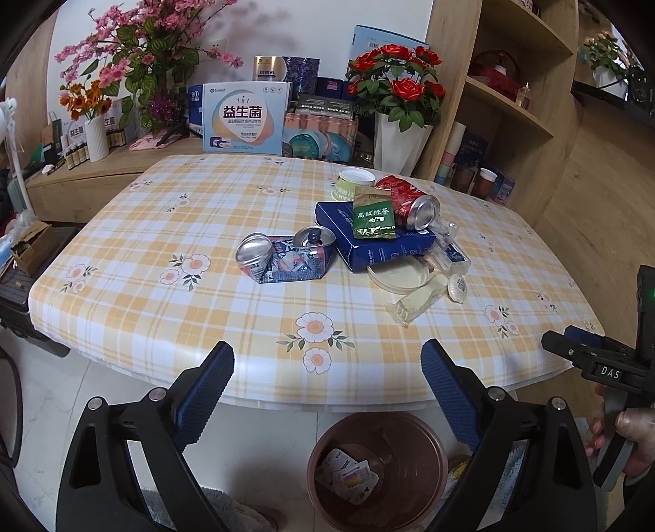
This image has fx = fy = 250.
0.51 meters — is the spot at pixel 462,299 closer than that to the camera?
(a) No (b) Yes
b

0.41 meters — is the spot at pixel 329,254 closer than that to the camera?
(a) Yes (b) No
a

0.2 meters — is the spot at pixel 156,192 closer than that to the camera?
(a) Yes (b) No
b

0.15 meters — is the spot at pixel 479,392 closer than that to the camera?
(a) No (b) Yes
b

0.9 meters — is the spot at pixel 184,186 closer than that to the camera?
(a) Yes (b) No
a

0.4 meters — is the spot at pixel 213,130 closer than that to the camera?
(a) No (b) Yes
a

